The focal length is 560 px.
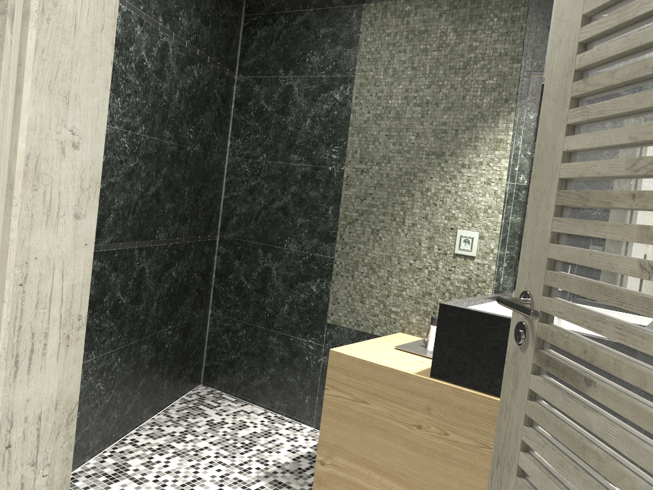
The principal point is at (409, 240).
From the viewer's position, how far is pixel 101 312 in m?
2.68

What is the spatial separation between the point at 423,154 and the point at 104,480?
225 cm

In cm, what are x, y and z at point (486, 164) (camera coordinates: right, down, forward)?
(40, -40, 293)

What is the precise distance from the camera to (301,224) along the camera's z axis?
3555mm

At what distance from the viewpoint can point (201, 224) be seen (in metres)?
3.64

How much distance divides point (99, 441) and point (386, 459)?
1.50 m

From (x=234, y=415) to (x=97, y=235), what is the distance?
1.51 metres

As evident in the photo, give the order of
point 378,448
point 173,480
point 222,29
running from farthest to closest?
1. point 222,29
2. point 173,480
3. point 378,448

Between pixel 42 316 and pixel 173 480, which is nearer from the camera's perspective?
pixel 42 316

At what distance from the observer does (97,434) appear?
9.12 feet

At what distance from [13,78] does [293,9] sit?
3.28 meters

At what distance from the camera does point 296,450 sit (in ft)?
10.3

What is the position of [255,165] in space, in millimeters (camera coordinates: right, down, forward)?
(-1046, -509, 3772)

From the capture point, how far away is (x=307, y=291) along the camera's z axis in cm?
352

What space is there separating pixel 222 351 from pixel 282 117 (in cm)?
167

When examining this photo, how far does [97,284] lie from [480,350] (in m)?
1.80

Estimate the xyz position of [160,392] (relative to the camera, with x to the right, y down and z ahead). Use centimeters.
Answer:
(-152, 92, 338)

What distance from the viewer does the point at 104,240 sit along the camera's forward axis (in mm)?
2624

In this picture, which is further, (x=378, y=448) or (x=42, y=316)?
(x=378, y=448)

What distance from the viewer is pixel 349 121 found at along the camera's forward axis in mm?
3386

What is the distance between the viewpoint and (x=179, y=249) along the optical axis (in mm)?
3385

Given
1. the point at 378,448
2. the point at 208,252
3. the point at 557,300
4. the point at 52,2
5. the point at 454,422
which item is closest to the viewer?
the point at 52,2

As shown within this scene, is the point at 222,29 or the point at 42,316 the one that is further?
the point at 222,29
